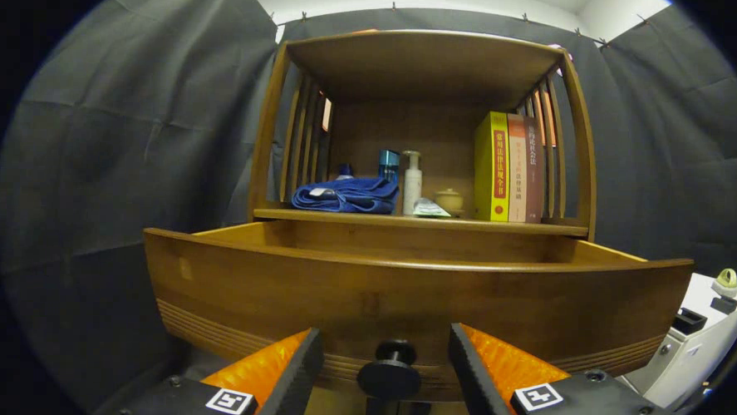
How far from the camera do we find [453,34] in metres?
0.373

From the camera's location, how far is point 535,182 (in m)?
0.522

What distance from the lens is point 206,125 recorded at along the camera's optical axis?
871mm

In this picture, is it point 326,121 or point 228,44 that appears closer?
point 326,121

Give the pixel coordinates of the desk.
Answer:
(420, 219)

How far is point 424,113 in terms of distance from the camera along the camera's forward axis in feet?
2.488

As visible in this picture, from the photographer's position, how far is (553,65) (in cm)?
37.9

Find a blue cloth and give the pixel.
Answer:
(346, 195)

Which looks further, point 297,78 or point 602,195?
point 602,195

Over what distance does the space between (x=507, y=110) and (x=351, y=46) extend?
0.484 meters

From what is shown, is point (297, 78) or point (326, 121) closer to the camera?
point (297, 78)

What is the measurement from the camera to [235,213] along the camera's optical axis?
3.467 feet

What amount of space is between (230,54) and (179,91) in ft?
1.421

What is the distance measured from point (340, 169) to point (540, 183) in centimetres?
53.0

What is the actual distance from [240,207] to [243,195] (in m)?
0.063

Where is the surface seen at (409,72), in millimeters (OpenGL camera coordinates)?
(86, 351, -542)

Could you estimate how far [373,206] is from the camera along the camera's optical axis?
19.55 inches

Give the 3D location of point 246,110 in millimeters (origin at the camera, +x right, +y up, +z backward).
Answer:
(-584, 537, -1132)

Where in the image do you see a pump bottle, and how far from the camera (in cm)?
(412, 180), 66.0 cm

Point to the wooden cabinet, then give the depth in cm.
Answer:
(420, 74), 54.4 cm

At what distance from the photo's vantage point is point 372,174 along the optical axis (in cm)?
77.9
